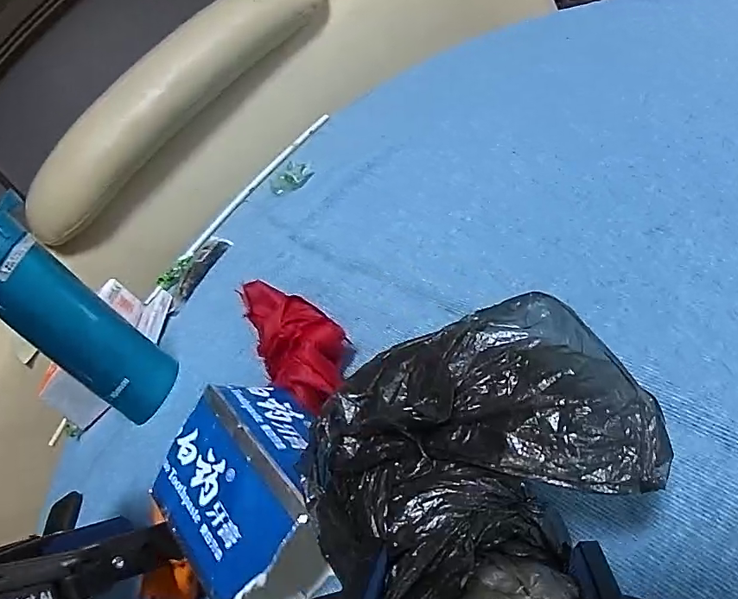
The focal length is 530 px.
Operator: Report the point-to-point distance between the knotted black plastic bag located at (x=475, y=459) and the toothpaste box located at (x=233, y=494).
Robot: 11.2 cm
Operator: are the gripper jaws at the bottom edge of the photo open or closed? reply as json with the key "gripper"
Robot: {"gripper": "open"}
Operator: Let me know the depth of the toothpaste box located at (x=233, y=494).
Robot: 18.5 cm
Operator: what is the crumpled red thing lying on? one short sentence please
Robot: it's lying on the blue cloth-like surface.
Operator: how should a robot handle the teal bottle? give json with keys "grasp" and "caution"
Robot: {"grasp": "close the jaws firmly around the middle of the body", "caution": "keep it upright while moving it, since it may have liquid inside"}
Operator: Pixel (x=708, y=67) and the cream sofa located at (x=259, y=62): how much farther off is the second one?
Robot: 41.4 cm
